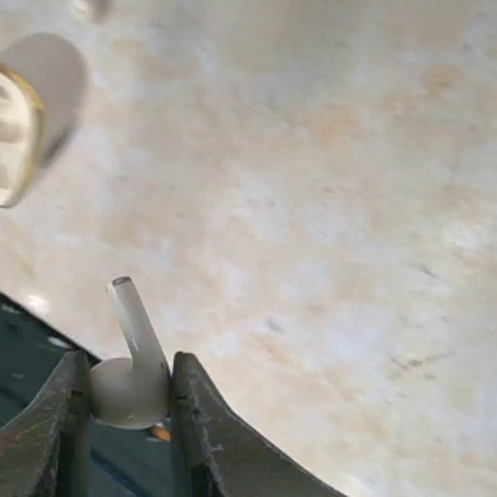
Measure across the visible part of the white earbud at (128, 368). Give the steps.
Actual size ~ 3.2 cm
Edge pixels: (128, 277), (128, 429)
Apparent size = 429 - 277 = 152 px
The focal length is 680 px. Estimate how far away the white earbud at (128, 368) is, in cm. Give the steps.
Distance = focal length * actual size / apparent size = 680 * 3.2 / 152 = 14.3 cm
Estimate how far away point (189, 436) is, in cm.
9.9
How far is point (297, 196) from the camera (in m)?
0.31
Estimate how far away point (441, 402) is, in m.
0.29
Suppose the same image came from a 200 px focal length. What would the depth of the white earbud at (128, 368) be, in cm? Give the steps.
Distance = focal length * actual size / apparent size = 200 * 3.2 / 152 = 4.2 cm
